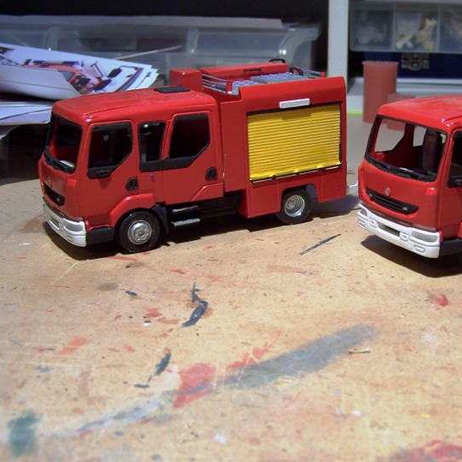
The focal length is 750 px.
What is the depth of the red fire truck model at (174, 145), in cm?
35.5
